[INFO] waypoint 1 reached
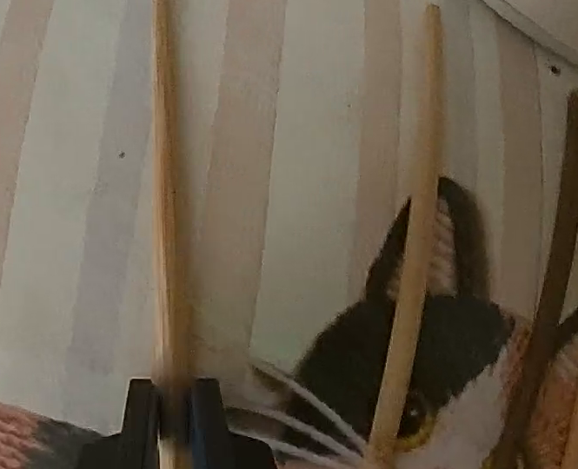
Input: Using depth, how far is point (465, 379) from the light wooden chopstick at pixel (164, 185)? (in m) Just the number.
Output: 0.094
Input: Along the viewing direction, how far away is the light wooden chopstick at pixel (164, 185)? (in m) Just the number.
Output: 0.127
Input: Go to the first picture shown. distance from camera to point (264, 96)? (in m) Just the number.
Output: 0.137
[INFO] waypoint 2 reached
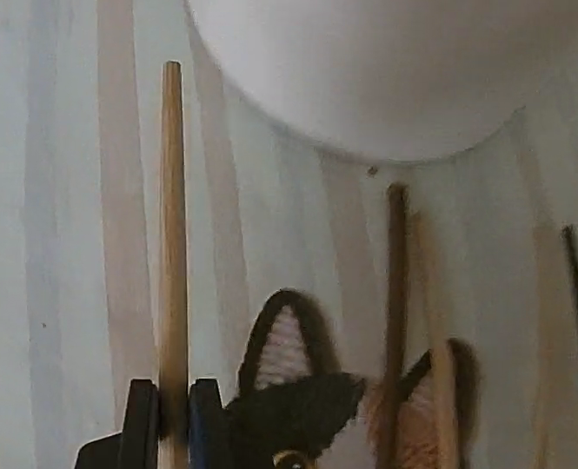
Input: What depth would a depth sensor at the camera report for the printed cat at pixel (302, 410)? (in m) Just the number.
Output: 0.183
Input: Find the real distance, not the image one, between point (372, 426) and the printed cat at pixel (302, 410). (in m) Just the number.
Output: 0.028
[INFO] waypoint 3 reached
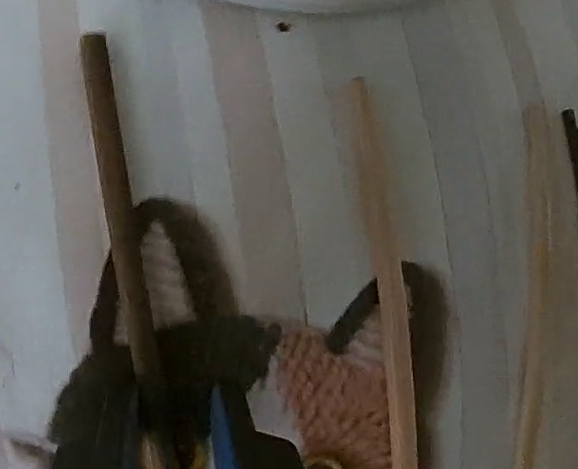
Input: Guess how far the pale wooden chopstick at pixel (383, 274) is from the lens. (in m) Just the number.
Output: 0.158
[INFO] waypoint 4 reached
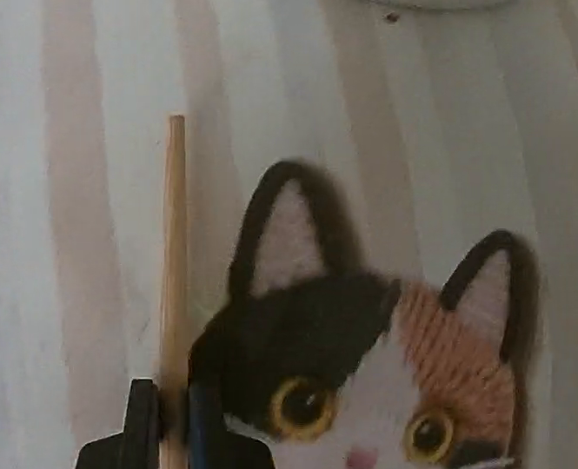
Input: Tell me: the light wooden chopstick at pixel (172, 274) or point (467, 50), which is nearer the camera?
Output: light wooden chopstick at pixel (172, 274)
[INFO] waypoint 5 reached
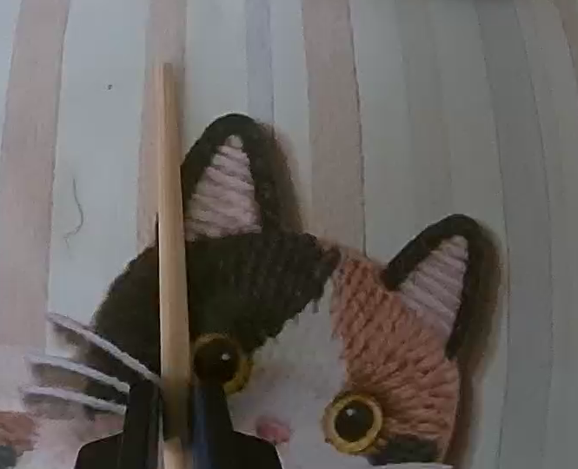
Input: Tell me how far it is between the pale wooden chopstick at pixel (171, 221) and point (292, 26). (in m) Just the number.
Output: 0.065
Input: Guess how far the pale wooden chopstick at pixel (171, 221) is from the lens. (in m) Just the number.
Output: 0.129
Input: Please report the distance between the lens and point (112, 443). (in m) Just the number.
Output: 0.091
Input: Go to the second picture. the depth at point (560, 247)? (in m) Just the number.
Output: 0.225
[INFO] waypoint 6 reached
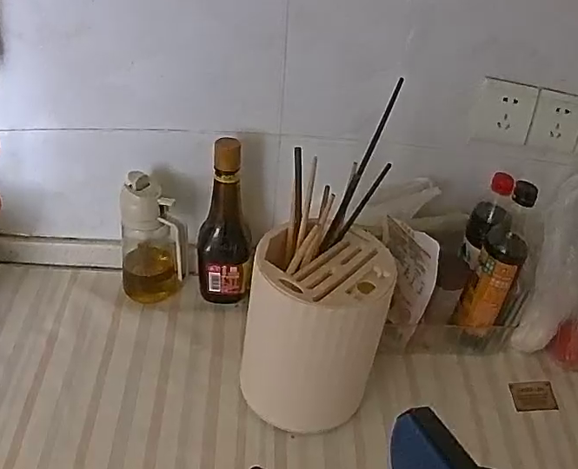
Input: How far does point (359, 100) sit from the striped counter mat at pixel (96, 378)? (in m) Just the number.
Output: 0.479
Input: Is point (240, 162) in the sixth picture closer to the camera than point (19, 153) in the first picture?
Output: No
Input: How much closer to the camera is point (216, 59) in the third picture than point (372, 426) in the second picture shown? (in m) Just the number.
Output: 0.036
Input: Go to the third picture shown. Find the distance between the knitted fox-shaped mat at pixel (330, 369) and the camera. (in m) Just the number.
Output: 0.151
